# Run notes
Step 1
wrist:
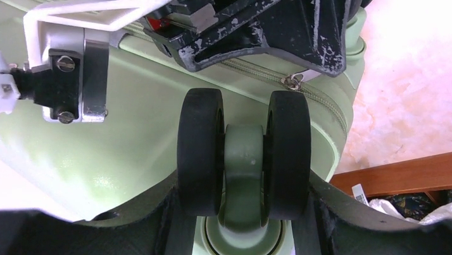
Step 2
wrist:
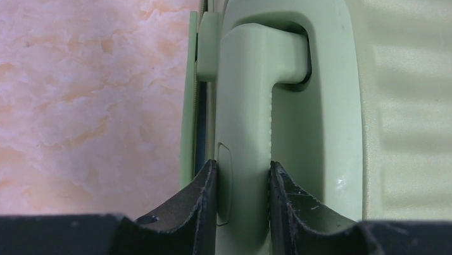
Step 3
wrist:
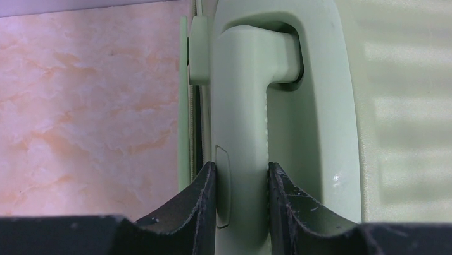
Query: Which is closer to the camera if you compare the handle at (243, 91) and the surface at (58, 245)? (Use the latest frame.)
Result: Comparing how far the handle at (243, 91) and the surface at (58, 245) are from the camera, the nearer is the surface at (58, 245).
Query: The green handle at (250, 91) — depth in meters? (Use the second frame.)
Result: The green handle at (250, 91) is at a depth of 0.124 m.
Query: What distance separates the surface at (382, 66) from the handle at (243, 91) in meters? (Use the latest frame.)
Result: The 3D distance between the surface at (382, 66) and the handle at (243, 91) comes to 0.099 m.
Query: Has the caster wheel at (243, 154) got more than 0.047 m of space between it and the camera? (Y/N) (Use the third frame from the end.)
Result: Y
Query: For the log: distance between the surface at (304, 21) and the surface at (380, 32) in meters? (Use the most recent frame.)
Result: The direct distance between the surface at (304, 21) and the surface at (380, 32) works out to 0.071 m.
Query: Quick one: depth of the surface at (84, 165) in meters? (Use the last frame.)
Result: The depth at the surface at (84, 165) is 0.336 m.
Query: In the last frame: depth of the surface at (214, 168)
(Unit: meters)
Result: Measured from the camera, the surface at (214, 168) is 0.124 m away.
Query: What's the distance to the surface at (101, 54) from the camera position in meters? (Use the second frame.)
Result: The depth of the surface at (101, 54) is 0.346 m.
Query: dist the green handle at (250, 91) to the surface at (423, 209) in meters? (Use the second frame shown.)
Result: Going straight from the green handle at (250, 91) to the surface at (423, 209) covers 0.125 m.
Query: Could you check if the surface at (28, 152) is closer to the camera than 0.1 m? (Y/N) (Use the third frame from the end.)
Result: N
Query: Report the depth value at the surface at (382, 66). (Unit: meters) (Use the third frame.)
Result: The surface at (382, 66) lies at roughly 0.165 m from the camera.
